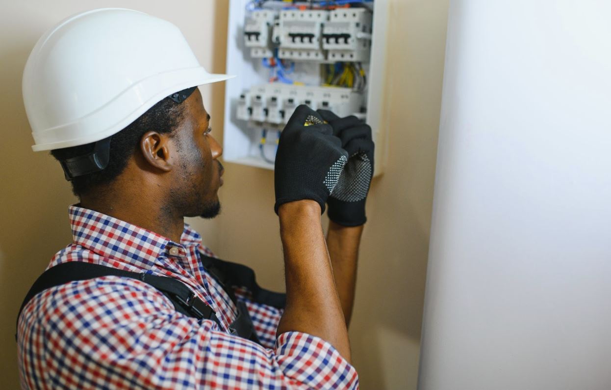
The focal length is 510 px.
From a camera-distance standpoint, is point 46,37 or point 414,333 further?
point 414,333

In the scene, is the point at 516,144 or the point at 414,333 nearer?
the point at 516,144

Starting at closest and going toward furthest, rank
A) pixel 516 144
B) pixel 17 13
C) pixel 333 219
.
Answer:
pixel 516 144 < pixel 17 13 < pixel 333 219

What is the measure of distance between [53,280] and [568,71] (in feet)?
2.71

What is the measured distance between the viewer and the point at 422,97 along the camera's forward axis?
3.81 ft

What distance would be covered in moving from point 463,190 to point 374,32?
444 millimetres

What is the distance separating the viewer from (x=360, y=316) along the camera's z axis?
134cm

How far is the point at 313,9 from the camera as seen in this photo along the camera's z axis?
3.95 ft

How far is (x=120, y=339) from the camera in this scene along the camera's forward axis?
2.21 ft

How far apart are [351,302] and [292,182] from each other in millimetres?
418

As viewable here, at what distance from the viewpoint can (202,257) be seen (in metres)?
1.12

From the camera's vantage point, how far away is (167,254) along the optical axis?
924 millimetres

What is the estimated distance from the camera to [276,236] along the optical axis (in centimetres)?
144

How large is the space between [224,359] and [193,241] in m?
0.38

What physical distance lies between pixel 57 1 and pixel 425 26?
0.77 meters

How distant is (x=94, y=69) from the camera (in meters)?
0.80

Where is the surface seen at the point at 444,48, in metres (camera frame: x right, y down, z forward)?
(0.30, -0.32, 1.11)

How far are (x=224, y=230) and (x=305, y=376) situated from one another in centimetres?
86

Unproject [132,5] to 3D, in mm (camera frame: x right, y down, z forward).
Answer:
(-394, -431, 1161)

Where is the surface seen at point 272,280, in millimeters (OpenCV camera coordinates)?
(-94, 246, 1469)

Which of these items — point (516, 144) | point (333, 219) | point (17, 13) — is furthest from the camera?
point (333, 219)

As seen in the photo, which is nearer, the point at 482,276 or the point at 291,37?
the point at 482,276

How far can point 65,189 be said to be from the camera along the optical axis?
1.08m
